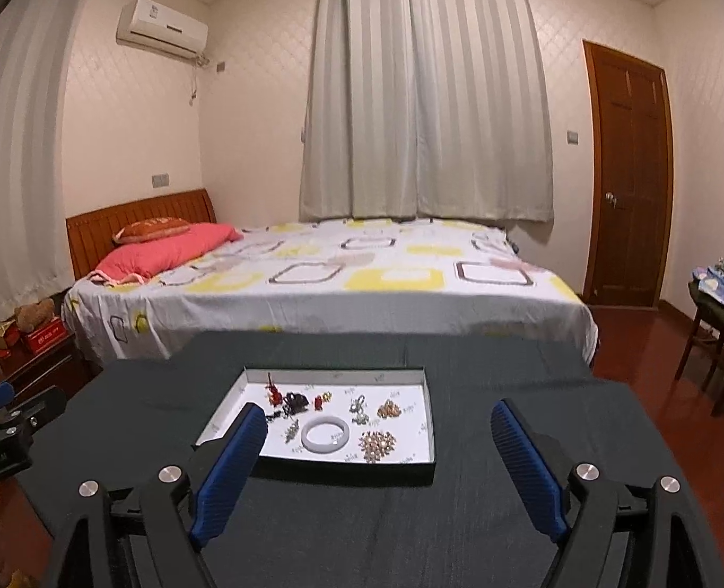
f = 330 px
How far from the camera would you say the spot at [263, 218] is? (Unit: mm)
2316 mm

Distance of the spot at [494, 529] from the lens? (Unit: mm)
257 mm

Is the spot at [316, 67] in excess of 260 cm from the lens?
No

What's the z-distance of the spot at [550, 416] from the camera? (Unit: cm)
40.9 cm

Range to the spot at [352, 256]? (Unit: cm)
116.7 cm

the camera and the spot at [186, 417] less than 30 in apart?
Yes

